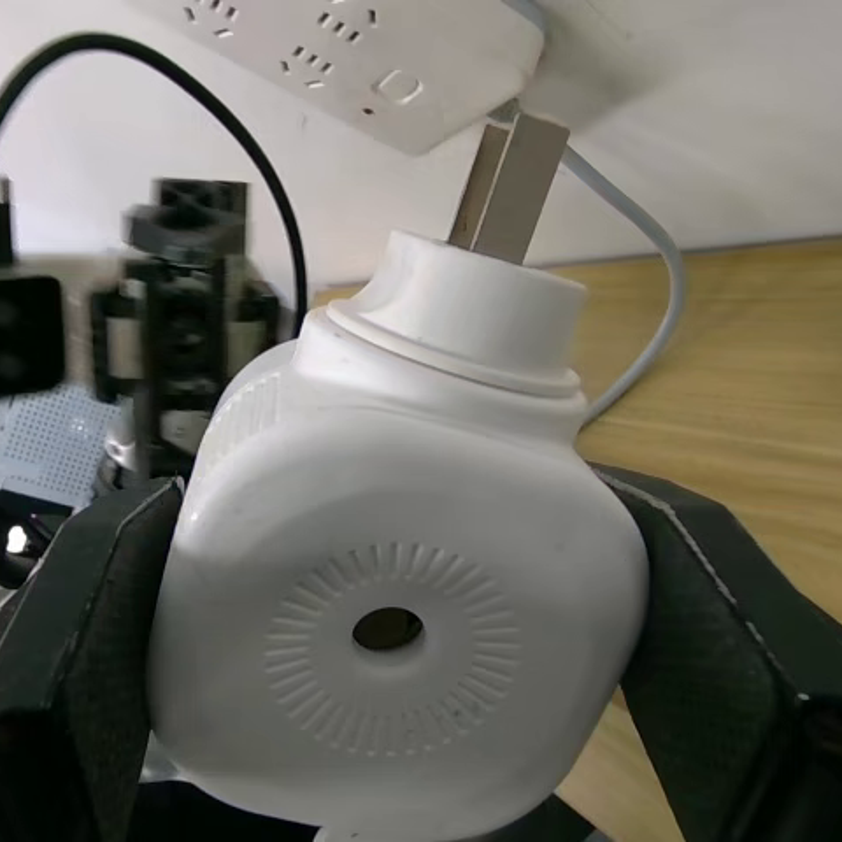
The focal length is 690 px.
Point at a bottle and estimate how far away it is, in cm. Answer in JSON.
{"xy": [400, 606], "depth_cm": 7.9}
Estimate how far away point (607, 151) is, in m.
0.309
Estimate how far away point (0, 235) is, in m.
0.206
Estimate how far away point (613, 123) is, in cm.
28.7
